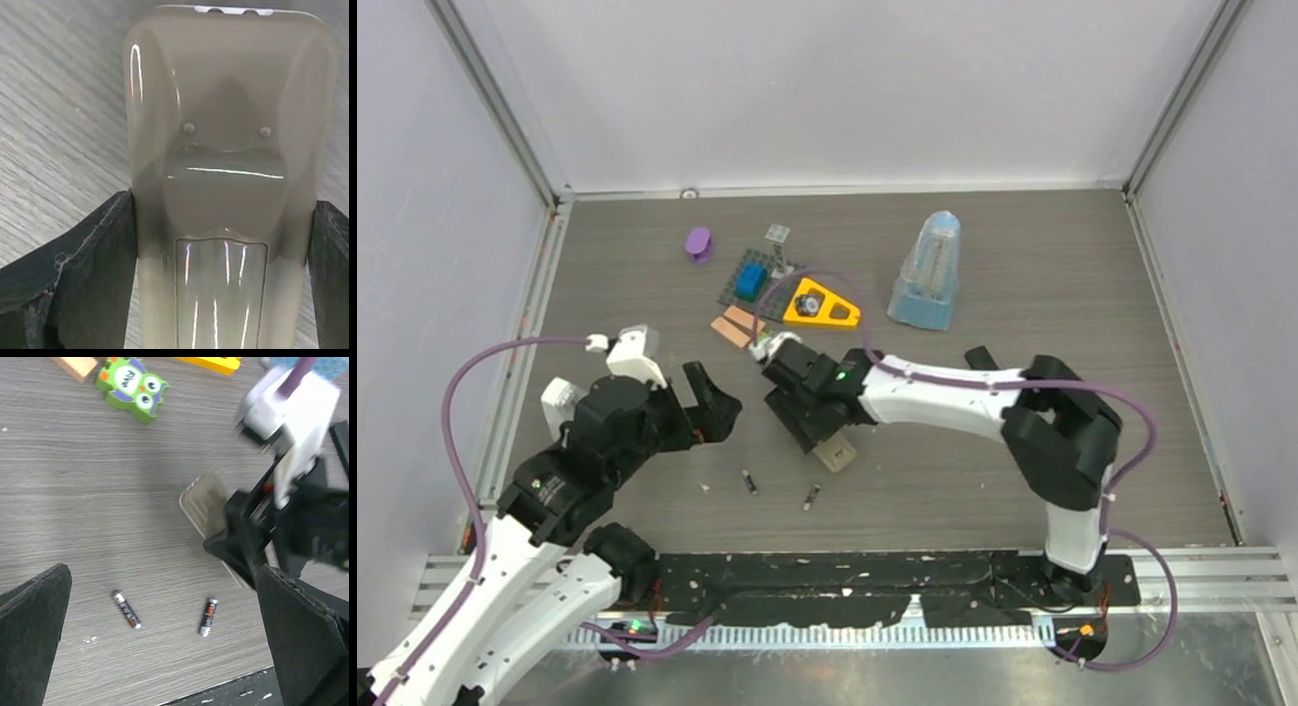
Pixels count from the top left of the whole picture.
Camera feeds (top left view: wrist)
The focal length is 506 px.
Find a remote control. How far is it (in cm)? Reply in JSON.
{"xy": [231, 163], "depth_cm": 12.5}
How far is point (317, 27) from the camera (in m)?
0.12
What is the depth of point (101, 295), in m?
0.10
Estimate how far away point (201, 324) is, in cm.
14.7
